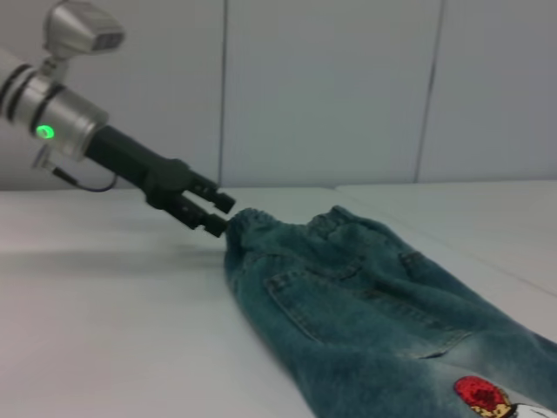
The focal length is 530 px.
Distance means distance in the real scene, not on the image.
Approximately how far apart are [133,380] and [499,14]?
889 millimetres

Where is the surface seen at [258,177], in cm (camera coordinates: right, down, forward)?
(-4.3, -5.4, 86.8)

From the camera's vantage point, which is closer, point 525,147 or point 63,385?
point 63,385

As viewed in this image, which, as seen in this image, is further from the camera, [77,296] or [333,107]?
[333,107]

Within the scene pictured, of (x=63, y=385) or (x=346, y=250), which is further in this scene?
(x=346, y=250)

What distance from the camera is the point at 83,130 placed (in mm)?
486

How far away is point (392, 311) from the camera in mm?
430

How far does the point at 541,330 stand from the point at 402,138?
558mm

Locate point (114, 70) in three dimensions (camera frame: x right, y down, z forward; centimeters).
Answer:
(-23.6, -19.5, 74.0)

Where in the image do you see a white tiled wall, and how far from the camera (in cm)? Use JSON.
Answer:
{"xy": [331, 86], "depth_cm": 86.3}

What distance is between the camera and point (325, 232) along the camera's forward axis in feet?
1.790

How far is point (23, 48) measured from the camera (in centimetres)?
70.1

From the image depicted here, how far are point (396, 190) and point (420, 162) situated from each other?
0.095 meters

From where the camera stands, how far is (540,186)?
1072 millimetres

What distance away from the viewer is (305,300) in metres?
0.434

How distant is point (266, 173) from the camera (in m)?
0.870

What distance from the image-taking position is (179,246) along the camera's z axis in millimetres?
574

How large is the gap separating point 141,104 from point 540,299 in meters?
0.572
